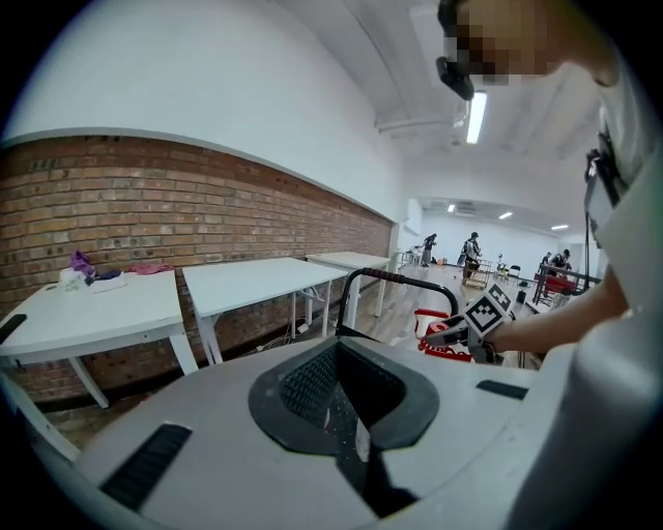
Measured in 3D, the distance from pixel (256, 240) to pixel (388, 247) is 333 cm.
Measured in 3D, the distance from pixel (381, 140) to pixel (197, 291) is 302 cm.
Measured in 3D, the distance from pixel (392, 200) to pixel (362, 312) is 227 cm.
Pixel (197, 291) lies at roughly 45 cm from the camera.
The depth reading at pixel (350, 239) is 213 cm.
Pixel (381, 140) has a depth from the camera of 216 cm.
